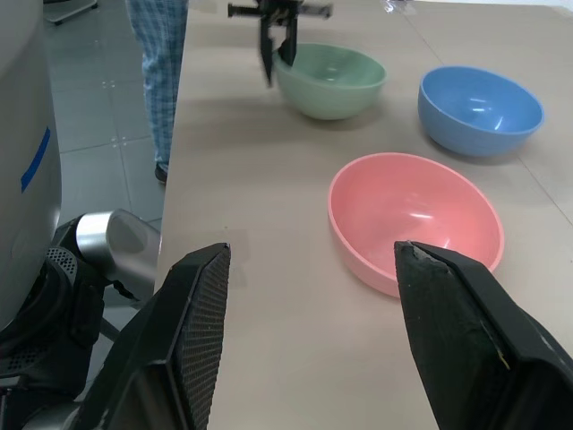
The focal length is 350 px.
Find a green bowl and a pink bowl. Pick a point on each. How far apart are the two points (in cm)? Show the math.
Green bowl: at (349, 78), depth ≈ 40.9 cm
Pink bowl: at (387, 197), depth ≈ 31.6 cm
Offset across the image ≈ 14.4 cm
Depth offset = 40.9 - 31.6 = 9.3 cm
Total distance = √(offset across the image² + depth offset²) = √(14.4² + 9.3²) = 17.1 cm
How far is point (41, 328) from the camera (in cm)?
30.6
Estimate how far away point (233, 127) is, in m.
0.395
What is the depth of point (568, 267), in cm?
30.7
